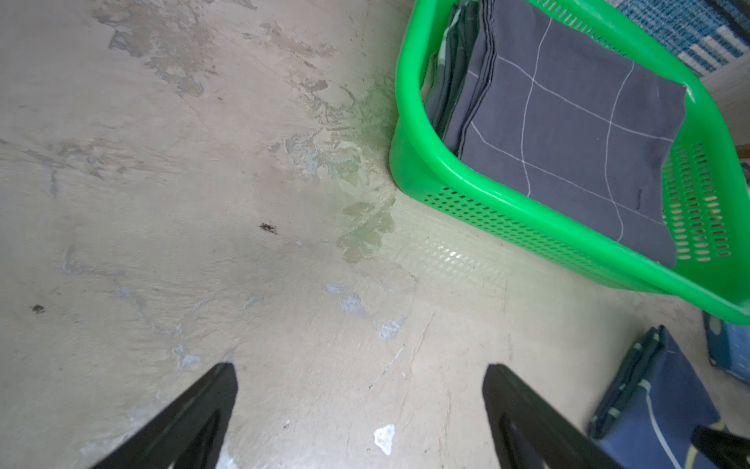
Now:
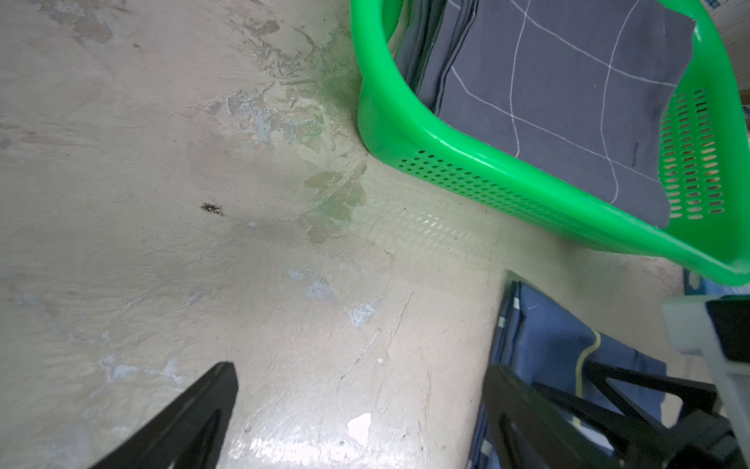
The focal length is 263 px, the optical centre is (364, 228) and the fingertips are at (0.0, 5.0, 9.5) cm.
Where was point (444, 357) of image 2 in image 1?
[463, 378]
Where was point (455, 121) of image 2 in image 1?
[474, 165]
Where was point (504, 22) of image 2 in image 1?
[515, 86]
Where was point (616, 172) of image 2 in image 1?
[620, 214]
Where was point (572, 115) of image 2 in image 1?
[578, 162]
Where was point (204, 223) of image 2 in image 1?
[261, 240]
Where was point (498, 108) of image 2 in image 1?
[511, 155]
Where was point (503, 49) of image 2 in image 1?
[514, 107]
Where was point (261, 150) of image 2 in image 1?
[309, 182]
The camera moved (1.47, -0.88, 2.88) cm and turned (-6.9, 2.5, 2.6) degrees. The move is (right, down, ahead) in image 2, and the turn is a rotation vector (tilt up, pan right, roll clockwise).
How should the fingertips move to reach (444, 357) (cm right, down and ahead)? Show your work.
Same point in image 1: (463, 378)
Lens distortion: small, but non-square pixels can throw off triangulation
Depth ≈ 20.5 cm
Right of the camera ≈ 6.3 cm
Down from the camera ≈ 9.5 cm
From the fingertips = (right, down, depth) − fingertips = (6.3, 9.5, 20.5) − (0.0, 5.0, 9.5) = (6.3, 4.5, 11.0) cm
Would the fingertips close on that exact spot? no
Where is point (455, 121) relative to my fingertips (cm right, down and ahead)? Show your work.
Same point in image 1: (474, 165)
Lens distortion: small
Without the rotation = (474, 165) rotated by (6.9, -2.5, -2.6) degrees = (461, 127)
Disparity in x = 461 − 455 = 6 px, too small to triangulate
Depth ≈ 16.4 cm
Right of the camera ≈ 5.7 cm
Down from the camera ≈ -6.2 cm
From the fingertips = (right, down, depth) − fingertips = (5.7, -6.2, 16.4) − (0.0, 5.0, 9.5) = (5.7, -11.2, 6.9) cm
Would the fingertips close on that exact spot? no
